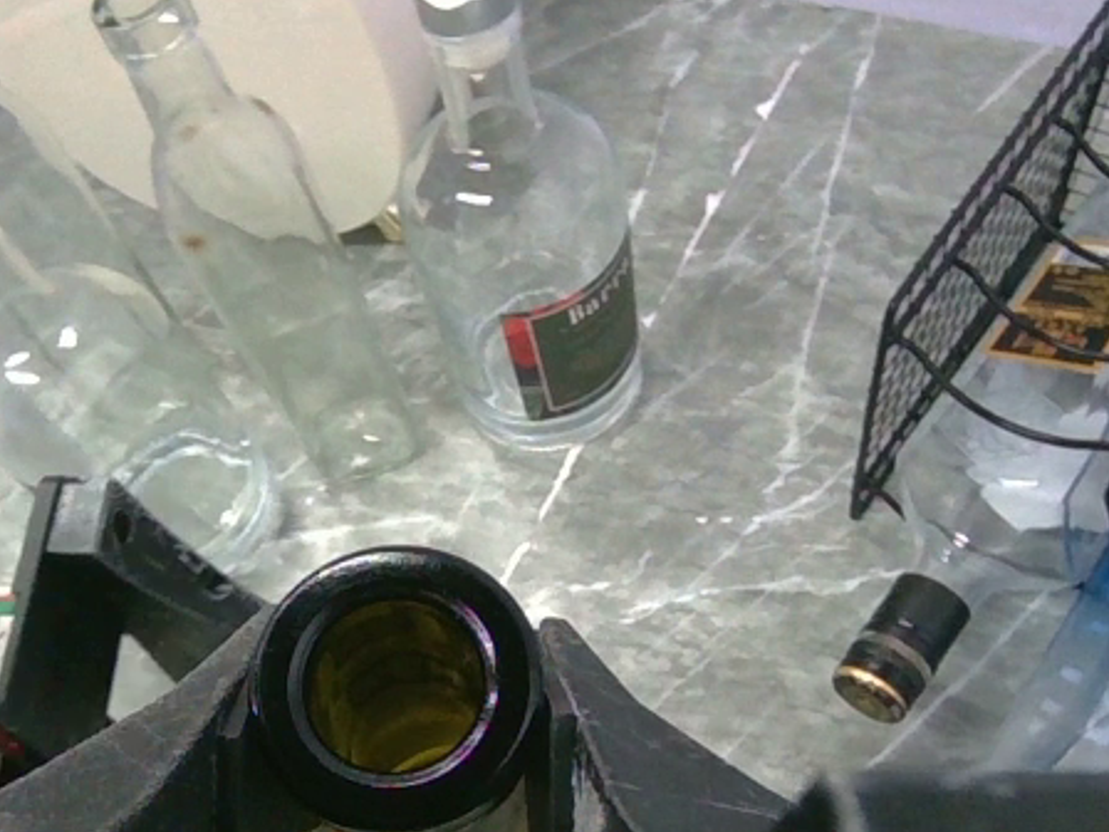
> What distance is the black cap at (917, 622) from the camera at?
15.1 inches
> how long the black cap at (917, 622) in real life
2.2 inches
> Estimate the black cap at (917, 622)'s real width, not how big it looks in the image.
1.1 inches
